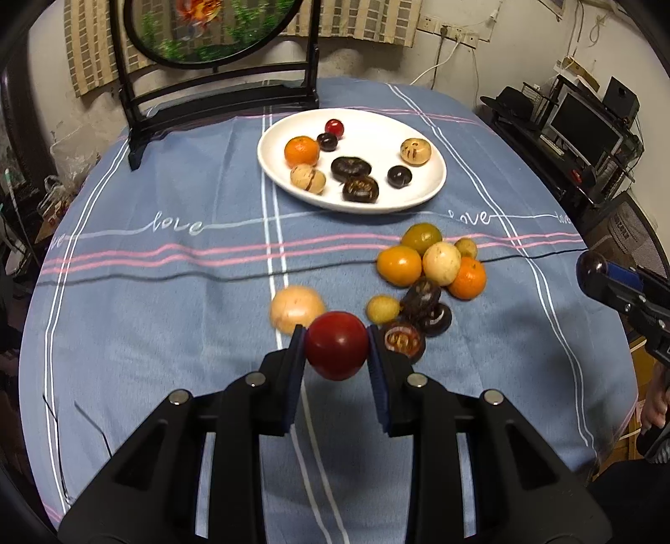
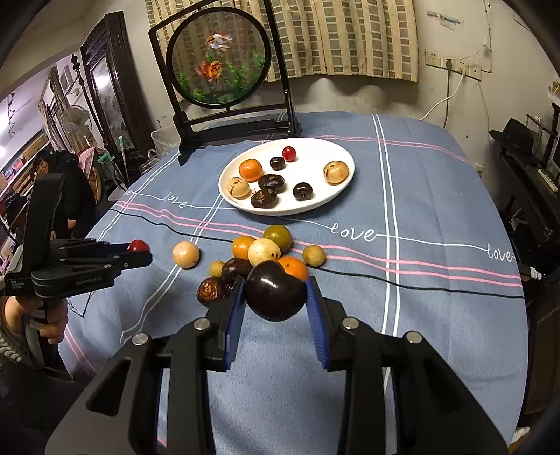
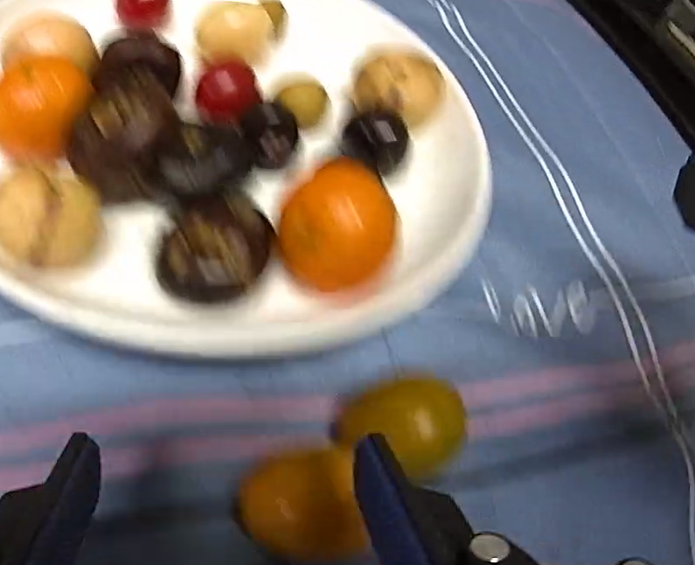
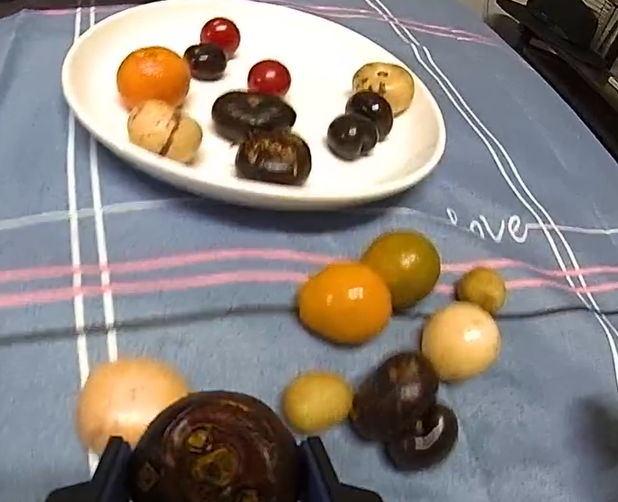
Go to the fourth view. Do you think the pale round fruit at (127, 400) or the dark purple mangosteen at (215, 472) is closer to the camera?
The dark purple mangosteen.
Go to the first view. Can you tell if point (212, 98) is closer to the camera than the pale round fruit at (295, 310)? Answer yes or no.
No.
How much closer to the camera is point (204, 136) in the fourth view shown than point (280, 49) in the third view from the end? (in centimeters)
8.1 centimeters.
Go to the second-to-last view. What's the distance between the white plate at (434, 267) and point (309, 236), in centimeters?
4.8 centimeters.
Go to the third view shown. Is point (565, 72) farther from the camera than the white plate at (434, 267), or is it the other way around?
Point (565, 72).
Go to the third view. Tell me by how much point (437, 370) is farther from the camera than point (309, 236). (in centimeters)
3.4 centimeters.
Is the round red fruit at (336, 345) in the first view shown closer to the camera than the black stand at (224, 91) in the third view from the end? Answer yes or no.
Yes.
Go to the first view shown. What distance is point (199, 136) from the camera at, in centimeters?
36.3 centimeters.
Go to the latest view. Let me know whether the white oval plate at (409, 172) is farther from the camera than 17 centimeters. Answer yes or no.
Yes.
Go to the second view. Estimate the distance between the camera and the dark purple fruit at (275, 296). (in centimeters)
10.6 centimeters.
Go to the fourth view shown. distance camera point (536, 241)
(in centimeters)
32.0 centimeters.
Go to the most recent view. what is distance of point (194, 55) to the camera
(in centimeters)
31.6 centimeters.
